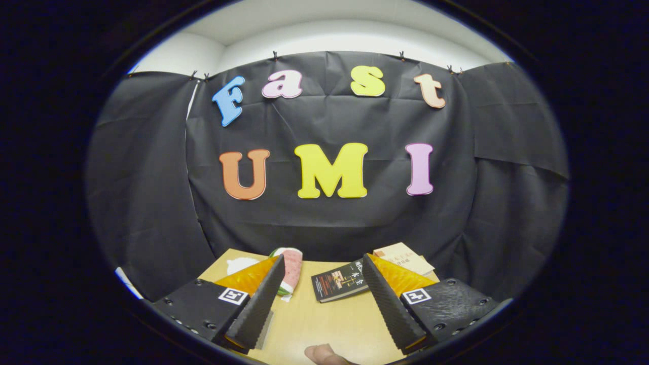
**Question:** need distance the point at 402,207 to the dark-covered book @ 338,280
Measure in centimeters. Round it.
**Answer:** approx. 53 cm

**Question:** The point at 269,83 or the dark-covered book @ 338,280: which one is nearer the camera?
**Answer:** the dark-covered book @ 338,280

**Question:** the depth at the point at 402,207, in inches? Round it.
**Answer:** approx. 32 in

